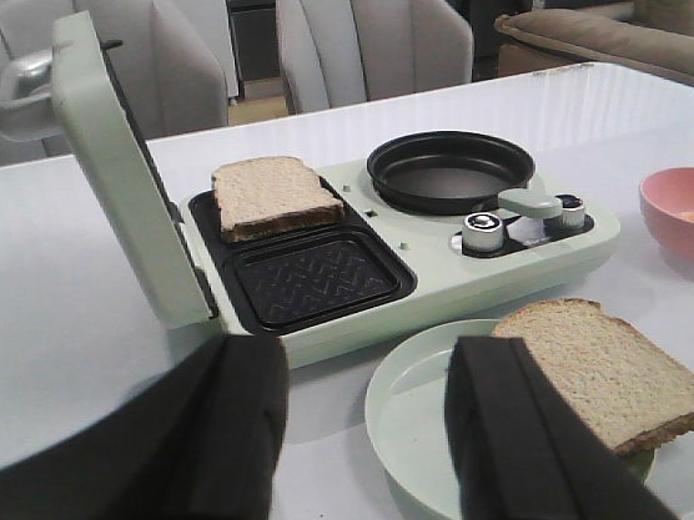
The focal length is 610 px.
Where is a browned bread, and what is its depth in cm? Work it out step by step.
Position in the image: (633, 393)
Edge pixels: (519, 311), (683, 433)
Span in pixels = √((683 − 519)² + (433 − 311)²) = 204 px
Real span ≈ 13.6 cm
Distance = focal length × real span ÷ span in pixels = 610 × 13.6 ÷ 204 = 40.7 cm
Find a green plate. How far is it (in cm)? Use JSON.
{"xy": [405, 392], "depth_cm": 43.2}
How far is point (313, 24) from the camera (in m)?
1.343
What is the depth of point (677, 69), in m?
1.513
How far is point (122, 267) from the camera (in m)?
0.604
